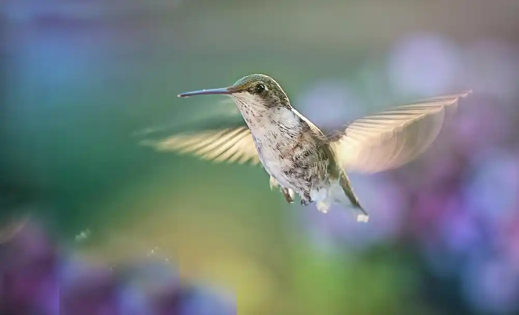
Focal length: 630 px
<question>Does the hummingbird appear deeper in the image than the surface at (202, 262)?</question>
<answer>no</answer>
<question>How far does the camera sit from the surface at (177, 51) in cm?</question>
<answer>The surface at (177, 51) lies at roughly 27.2 centimeters from the camera.</answer>
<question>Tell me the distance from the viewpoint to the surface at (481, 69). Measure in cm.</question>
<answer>The photo places the surface at (481, 69) at a depth of 26.4 centimeters.</answer>
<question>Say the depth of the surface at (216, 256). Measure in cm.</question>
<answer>The surface at (216, 256) is at a depth of 27.1 centimeters.</answer>
